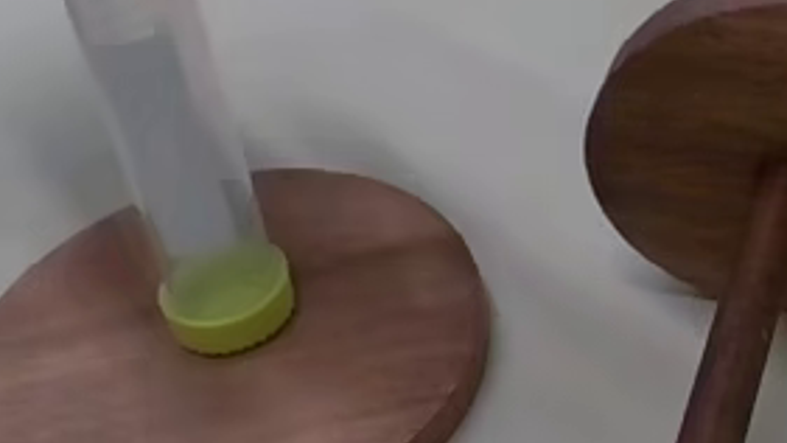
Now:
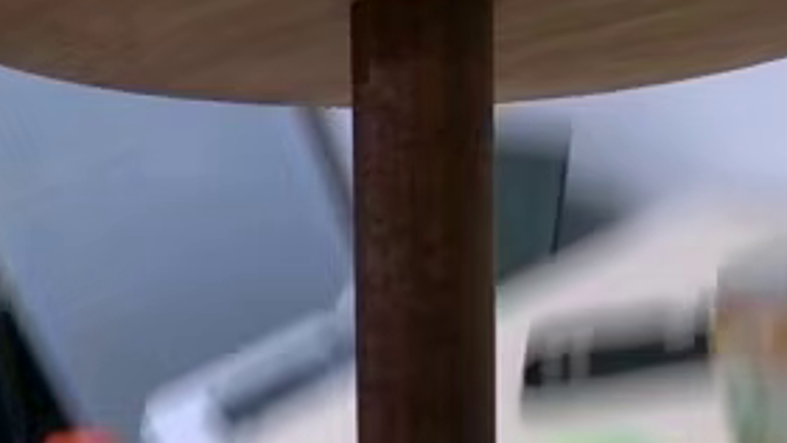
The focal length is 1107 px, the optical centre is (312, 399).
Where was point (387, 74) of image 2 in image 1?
moved
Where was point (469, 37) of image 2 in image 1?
moved
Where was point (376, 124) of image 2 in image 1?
moved
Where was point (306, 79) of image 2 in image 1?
out of view
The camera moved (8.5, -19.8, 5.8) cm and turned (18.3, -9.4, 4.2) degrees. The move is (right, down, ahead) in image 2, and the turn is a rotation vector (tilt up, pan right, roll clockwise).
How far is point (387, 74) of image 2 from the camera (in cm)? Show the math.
Match in image 1: it moved, so can't triangulate
Estimated depth: about 9.4 cm
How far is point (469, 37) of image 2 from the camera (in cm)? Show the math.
Match in image 1: it moved, so can't triangulate
Estimated depth: about 9.5 cm
